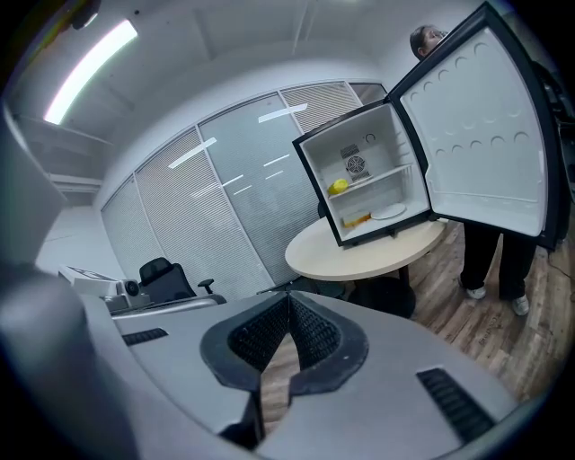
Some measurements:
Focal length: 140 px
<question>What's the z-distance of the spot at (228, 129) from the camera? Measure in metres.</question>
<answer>1.328 m.</answer>
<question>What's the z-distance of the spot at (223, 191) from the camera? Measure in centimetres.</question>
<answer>142.2 cm.</answer>
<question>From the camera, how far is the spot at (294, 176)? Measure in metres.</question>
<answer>1.497 m.</answer>
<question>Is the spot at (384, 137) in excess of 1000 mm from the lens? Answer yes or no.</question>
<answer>No.</answer>
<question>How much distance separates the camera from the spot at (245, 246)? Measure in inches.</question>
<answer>60.3 in.</answer>
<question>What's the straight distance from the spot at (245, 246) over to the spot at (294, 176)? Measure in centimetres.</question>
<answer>98.5 cm.</answer>
